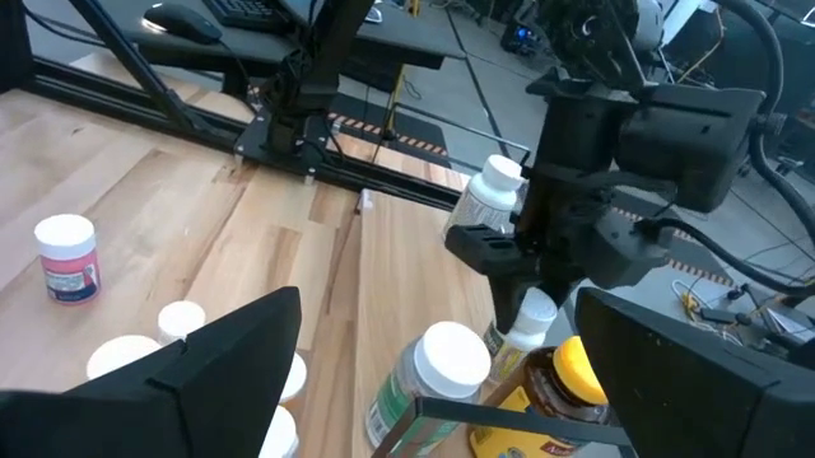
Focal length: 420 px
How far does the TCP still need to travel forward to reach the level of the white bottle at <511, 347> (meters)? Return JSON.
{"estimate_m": 0.225}
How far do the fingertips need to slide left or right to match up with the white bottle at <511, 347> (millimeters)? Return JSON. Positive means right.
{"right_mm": 87}
